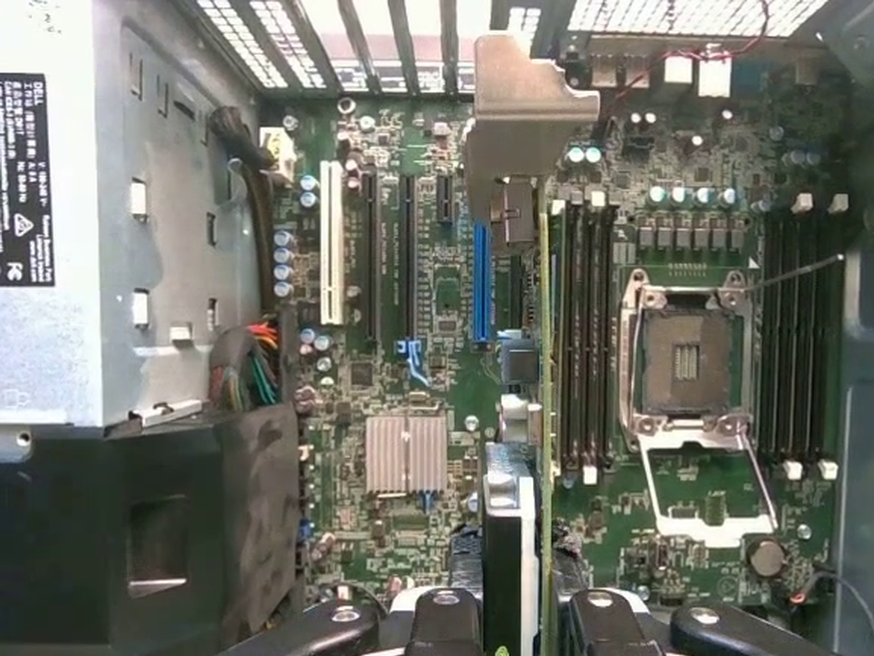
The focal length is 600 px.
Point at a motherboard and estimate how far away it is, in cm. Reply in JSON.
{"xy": [685, 203], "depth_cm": 33.3}
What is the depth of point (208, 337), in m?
0.266
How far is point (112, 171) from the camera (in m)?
0.193
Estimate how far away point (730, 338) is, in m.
0.338
